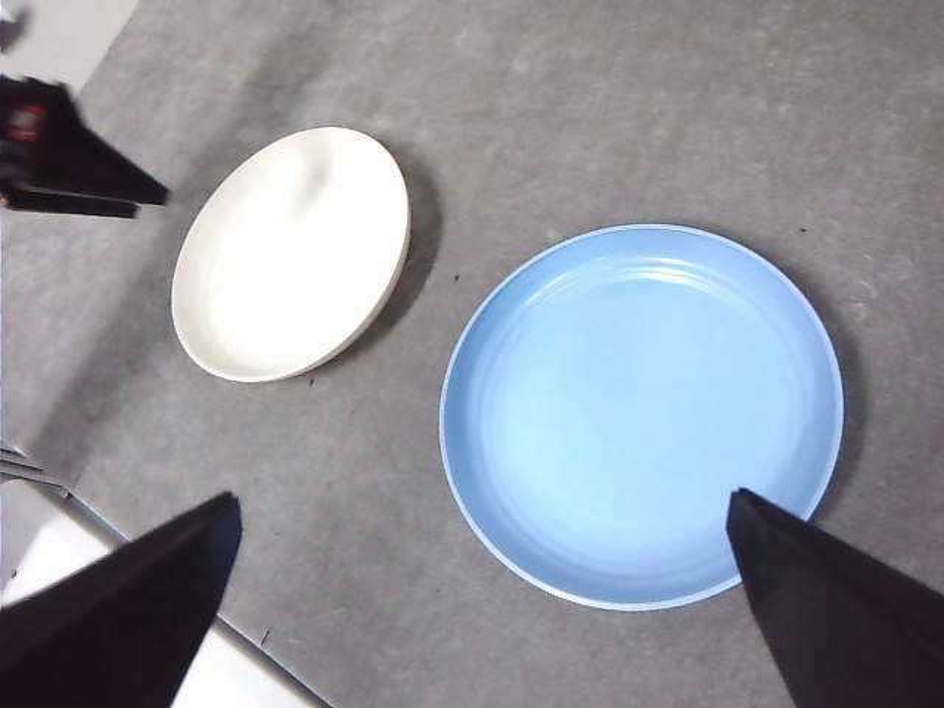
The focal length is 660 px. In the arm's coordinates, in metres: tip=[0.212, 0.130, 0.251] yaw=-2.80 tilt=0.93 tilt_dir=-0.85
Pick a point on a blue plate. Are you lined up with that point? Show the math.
Blue plate: pixel (640, 413)
Going straight down, the gripper lands at: (699, 622)
Offset right in the image ~ -0.014 m
Offset up in the image ~ 0.101 m
Image right, in the arm's axes = (cos(yaw), sin(yaw)) = (cos(-2.80), sin(-2.80)) = (-0.942, -0.335)
Image up, in the arm's axes = (-sin(yaw), cos(yaw)) = (0.335, -0.942)
Move = offset right * image right + offset up * image up = -0.014 * (-0.942, -0.335) + 0.101 * (0.335, -0.942) = (0.047, -0.090) m
New position = tip + move = (0.212, 0.130) + (0.047, -0.090) = (0.259, 0.040) m
Distance to move = sqrt(0.047**2 + (-0.090)**2) = 0.102 m
Lined up (within 0.02 m)? 0.102 >= 0.02, so no
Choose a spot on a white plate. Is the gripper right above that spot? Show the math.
White plate: pixel (288, 252)
Going straight down, the gripper lands at: (699, 622)
Offset right in the image ~ -0.260 m
Offset up in the image ~ 0.263 m
Image right, in the arm's axes = (cos(yaw), sin(yaw)) = (cos(-2.80), sin(-2.80)) = (-0.942, -0.335)
Image up, in the arm's axes = (-sin(yaw), cos(yaw)) = (0.335, -0.942)
Move = offset right * image right + offset up * image up = -0.260 * (-0.942, -0.335) + 0.263 * (0.335, -0.942) = (0.333, -0.161) m
New position = tip + move = (0.212, 0.130) + (0.333, -0.161) = (0.545, -0.031) m
Distance to move = sqrt(0.333**2 + (-0.161)**2) = 0.370 m
Lined up (within 0.02 m)? 0.370 >= 0.02, so no
